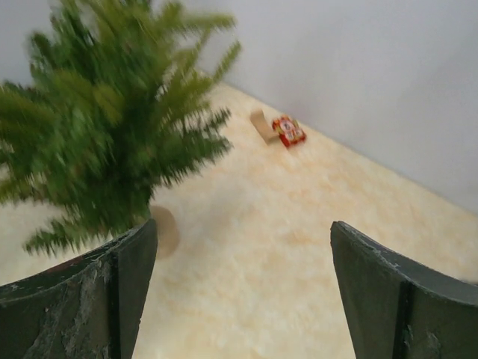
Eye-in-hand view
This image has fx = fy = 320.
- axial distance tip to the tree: 10.5 cm
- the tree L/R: Left
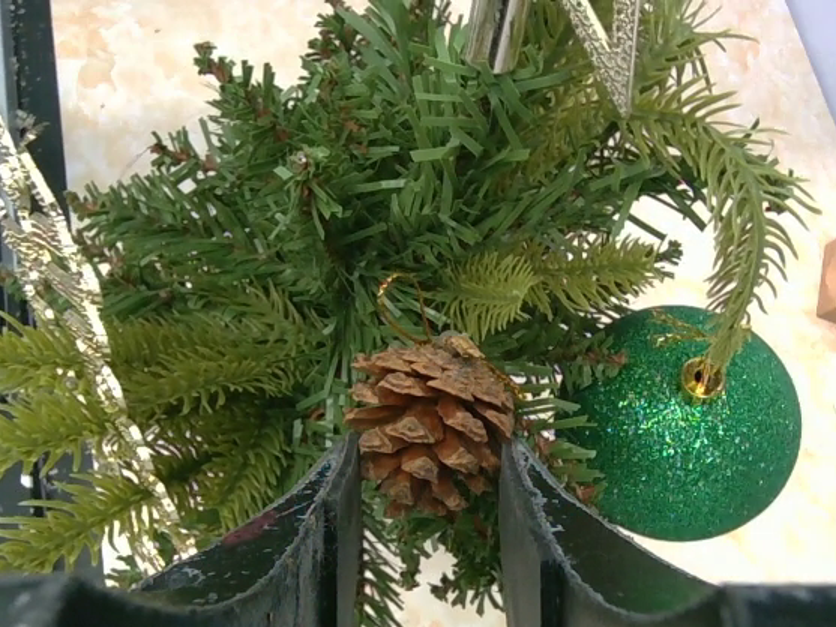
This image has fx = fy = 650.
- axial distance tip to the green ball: 1.7 cm
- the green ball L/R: Right
